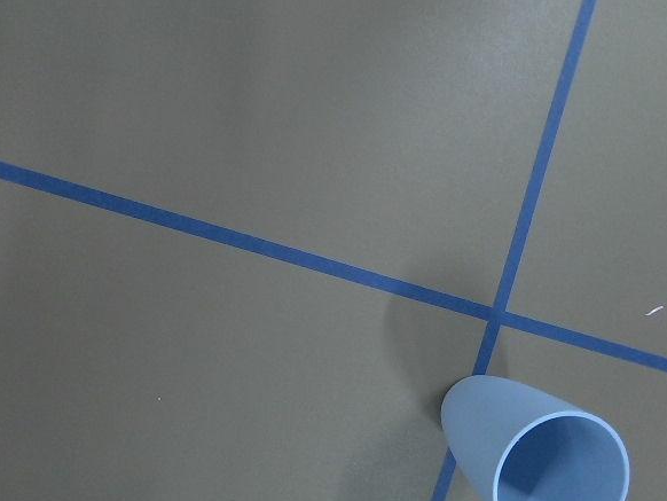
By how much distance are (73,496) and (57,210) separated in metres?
0.18

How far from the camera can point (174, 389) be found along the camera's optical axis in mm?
347

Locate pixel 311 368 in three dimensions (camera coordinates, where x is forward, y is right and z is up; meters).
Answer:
(0.360, -0.015, -0.080)

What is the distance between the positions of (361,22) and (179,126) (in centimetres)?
13.7

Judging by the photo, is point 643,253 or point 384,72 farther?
point 643,253

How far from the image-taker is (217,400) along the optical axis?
35.1cm

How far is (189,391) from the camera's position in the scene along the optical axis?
348 millimetres

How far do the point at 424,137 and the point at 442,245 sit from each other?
7.5 cm

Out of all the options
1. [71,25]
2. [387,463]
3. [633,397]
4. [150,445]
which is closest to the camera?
[71,25]

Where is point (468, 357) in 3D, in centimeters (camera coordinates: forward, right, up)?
(37.8, 9.5, -7.6)

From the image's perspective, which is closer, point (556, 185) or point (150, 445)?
point (150, 445)

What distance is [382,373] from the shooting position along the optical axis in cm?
36.9

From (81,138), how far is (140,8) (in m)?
0.09

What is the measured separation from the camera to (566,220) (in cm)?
38.4

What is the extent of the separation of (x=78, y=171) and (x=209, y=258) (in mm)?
96

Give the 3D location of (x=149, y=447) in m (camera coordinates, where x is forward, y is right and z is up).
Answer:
(0.346, -0.121, -0.129)

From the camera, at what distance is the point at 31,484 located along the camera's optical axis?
0.34m

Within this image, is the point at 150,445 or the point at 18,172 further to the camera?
the point at 150,445

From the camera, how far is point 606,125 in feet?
1.26

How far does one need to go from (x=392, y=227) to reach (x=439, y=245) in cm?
3.6

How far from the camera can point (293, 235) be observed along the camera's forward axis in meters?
0.35

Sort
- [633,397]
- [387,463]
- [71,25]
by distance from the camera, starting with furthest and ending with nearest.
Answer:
[633,397], [387,463], [71,25]

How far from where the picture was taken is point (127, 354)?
34.0 cm
